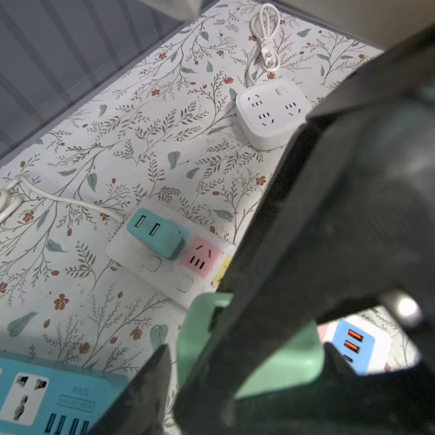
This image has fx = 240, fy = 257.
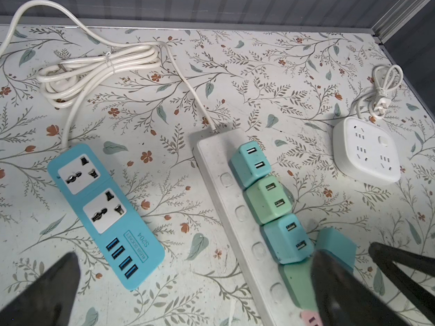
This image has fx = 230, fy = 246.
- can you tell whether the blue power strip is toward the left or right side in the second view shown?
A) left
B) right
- A
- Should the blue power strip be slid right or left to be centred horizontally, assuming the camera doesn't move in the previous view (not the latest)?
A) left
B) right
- A
